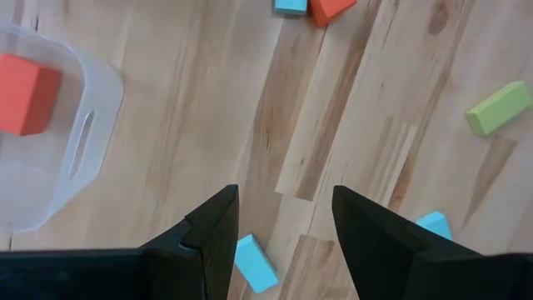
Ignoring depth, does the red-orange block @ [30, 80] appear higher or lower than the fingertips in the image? The red-orange block @ [30, 80] is higher in the image.
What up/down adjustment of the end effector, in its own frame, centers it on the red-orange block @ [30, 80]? Shift 36 millimetres up.
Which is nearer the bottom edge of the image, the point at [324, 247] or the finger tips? The point at [324, 247] is closer to the bottom edge than the finger tips.
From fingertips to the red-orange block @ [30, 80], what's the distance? 243 millimetres, roughly.
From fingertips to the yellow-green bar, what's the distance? 297 millimetres, roughly.
